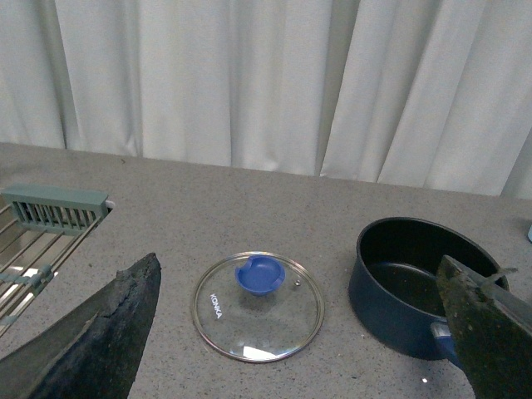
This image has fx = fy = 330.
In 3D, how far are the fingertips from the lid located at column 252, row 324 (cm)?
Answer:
32.5 centimeters
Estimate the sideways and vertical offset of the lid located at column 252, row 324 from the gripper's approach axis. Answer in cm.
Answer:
2.6 centimeters to the left and 25.8 centimeters down
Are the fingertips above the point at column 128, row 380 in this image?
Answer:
yes
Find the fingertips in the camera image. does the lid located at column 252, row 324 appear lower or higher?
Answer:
lower
